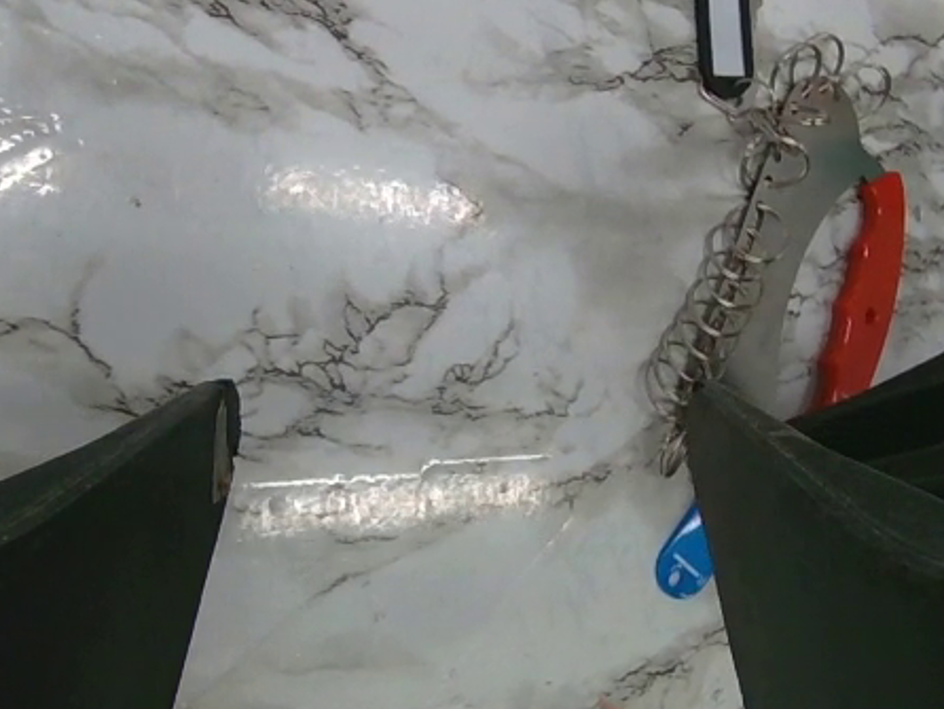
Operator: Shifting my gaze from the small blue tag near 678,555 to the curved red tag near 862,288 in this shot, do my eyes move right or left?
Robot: right
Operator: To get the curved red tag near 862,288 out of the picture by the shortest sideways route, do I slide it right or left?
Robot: right
